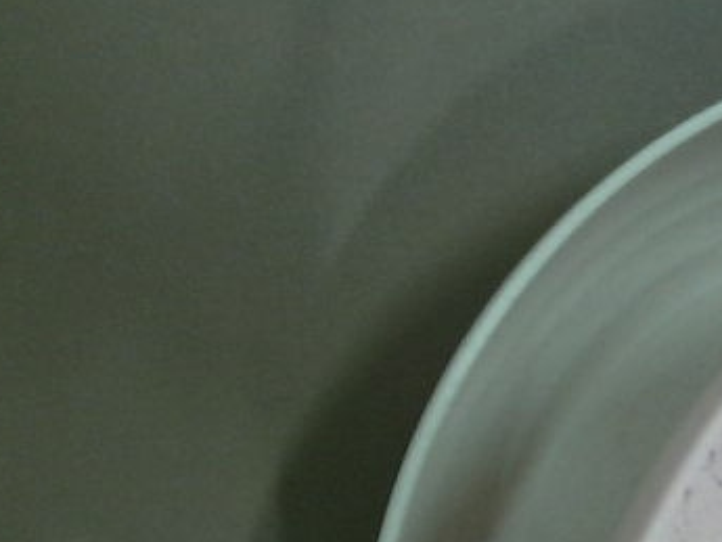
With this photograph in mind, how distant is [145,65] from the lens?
0.572 ft

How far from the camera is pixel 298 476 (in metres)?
0.18

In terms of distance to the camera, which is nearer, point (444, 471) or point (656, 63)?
point (444, 471)

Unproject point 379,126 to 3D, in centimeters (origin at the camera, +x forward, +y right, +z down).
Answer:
(18.3, 0.4, -2.6)

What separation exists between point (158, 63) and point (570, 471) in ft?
0.36

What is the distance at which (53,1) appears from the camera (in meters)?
0.17

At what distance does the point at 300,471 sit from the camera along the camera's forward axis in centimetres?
18.4

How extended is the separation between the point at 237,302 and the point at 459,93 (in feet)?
0.19

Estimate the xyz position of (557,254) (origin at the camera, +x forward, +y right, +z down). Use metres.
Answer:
(0.169, 0.034, -0.003)

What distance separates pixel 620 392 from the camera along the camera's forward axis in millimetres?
193

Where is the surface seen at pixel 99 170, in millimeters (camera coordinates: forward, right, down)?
(174, -44, -17)

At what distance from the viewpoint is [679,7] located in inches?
7.63

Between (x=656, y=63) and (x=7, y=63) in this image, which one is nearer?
(x=7, y=63)

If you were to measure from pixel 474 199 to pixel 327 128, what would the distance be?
31 mm

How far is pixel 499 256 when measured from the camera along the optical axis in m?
0.19

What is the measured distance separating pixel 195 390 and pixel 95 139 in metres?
0.05

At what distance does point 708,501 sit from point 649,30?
95 millimetres

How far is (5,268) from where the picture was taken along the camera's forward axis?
171mm

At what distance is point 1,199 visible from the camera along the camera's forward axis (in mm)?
171

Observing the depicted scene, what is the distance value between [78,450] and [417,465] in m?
0.06
